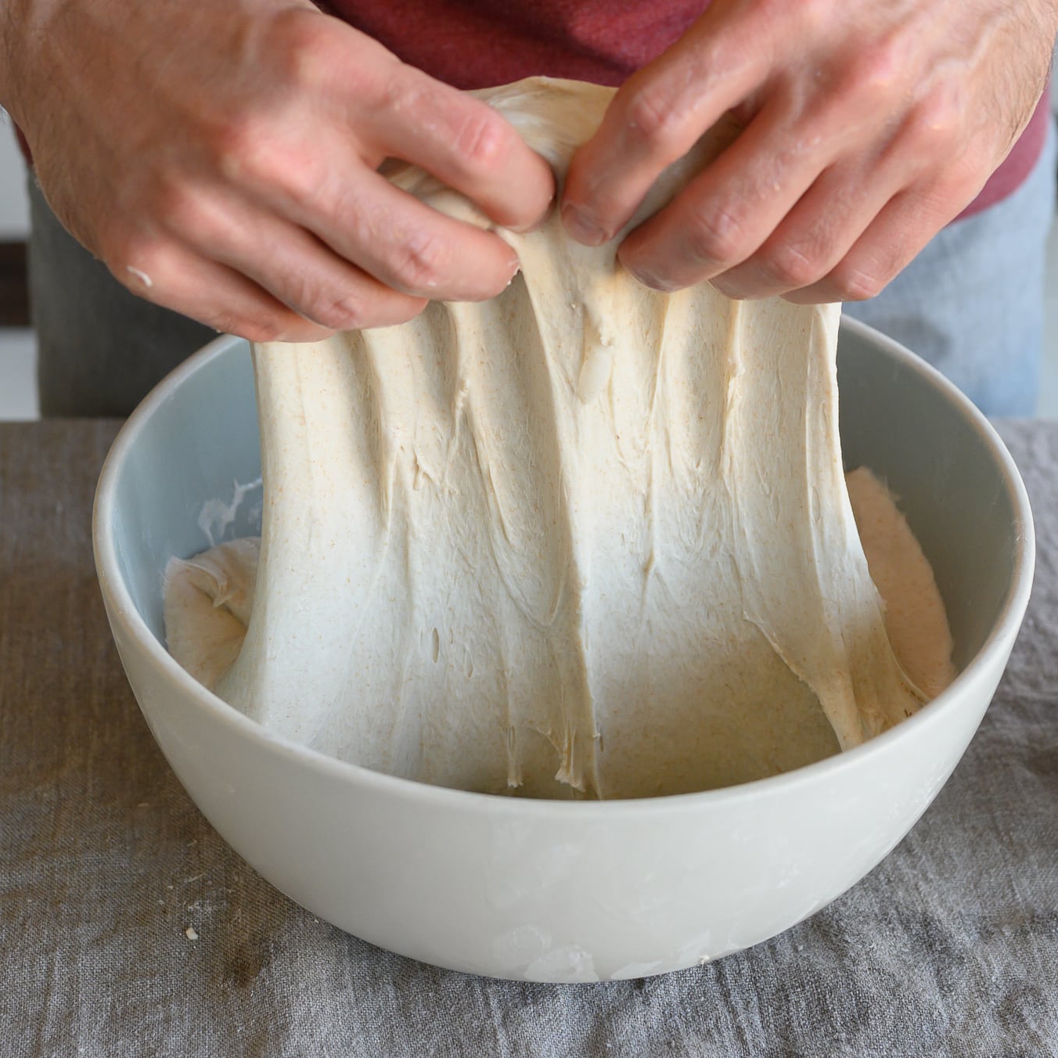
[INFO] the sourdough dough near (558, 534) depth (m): 0.546
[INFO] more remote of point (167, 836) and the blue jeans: blue jeans
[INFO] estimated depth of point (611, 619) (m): 0.553
